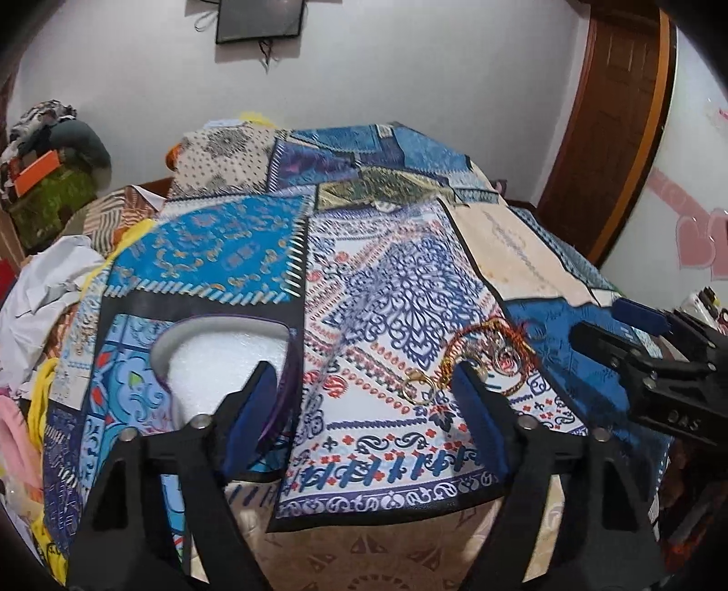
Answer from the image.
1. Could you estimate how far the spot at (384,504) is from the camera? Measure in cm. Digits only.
9.1
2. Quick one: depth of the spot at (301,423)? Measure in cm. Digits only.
14.7
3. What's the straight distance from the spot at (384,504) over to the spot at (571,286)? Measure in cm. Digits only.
31.0
